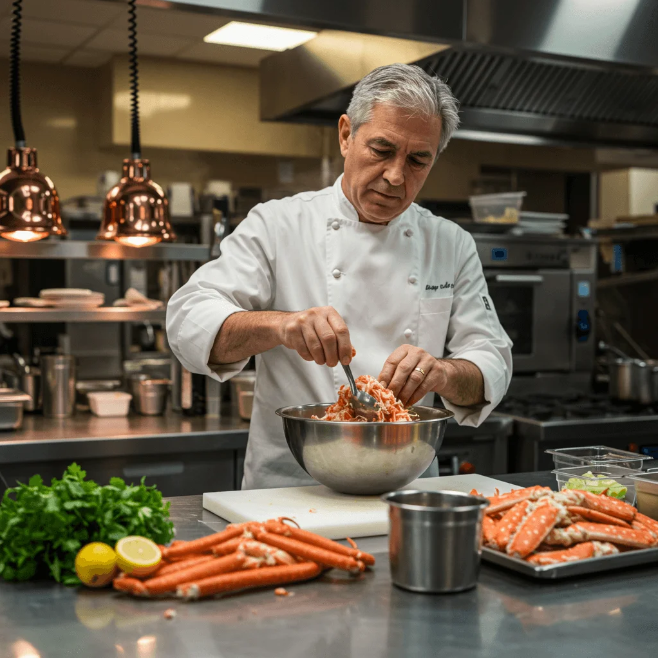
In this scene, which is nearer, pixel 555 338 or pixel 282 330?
pixel 282 330

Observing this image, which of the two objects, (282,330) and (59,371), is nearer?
(282,330)

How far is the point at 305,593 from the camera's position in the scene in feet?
4.04

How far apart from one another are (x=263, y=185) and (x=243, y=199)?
80 cm

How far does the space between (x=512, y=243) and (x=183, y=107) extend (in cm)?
382

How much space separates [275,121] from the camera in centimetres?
402

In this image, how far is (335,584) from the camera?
4.16 ft

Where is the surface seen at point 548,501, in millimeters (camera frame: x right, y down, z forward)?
(344, 270, 1354)

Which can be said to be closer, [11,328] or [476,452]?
[476,452]

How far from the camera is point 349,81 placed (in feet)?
11.0

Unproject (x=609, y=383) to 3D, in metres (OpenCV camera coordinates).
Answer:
(1.39, 0.27, 4.28)

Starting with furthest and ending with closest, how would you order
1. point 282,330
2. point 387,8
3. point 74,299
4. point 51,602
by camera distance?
1. point 74,299
2. point 387,8
3. point 282,330
4. point 51,602

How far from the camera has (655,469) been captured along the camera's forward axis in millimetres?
1659

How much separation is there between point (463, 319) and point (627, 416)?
5.74 feet

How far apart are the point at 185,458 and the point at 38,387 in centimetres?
81

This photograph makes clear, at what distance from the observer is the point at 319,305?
2.18m

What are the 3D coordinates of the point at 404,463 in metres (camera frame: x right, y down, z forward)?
(0.14, 0.26, 1.64)

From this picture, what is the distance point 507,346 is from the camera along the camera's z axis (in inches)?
86.6

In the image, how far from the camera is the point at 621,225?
5.30 m

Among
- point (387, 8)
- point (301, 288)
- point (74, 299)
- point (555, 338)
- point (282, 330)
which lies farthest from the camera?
point (555, 338)

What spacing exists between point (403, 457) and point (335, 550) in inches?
14.8

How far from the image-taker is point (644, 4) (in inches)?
125

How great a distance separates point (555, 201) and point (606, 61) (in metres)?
5.81
